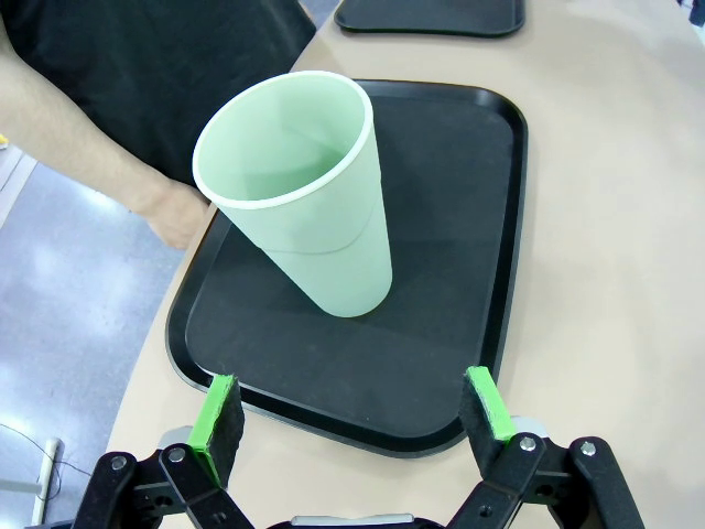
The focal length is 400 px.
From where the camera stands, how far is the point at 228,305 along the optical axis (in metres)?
0.322

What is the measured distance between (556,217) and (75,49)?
477 millimetres

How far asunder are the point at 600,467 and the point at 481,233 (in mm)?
243

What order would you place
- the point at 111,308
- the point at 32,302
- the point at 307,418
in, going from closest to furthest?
the point at 307,418 < the point at 111,308 < the point at 32,302

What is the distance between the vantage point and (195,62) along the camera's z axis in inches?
15.07

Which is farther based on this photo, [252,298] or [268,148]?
[252,298]

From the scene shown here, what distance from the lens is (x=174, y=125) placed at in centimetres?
40.8

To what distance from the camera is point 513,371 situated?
0.829 feet

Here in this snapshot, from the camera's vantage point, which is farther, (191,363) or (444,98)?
(444,98)

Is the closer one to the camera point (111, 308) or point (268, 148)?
point (268, 148)

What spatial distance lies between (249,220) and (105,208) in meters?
2.079

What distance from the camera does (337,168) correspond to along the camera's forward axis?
15.7 cm

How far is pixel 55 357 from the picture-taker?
1.452 m

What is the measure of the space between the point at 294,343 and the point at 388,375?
0.246 ft

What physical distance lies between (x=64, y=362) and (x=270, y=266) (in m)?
1.693

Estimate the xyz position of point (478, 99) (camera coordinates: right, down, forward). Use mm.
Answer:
(127, -172, 363)

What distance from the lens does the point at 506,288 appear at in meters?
0.269

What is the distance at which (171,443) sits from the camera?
0.096 meters

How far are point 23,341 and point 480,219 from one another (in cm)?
222.8

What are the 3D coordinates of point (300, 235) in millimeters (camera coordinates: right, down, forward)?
(-23, -16, 178)

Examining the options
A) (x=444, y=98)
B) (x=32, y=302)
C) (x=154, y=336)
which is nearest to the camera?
(x=154, y=336)

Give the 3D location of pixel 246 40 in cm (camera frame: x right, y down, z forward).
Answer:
(-12.6, -27.6, 41.1)

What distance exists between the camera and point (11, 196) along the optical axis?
224.2cm
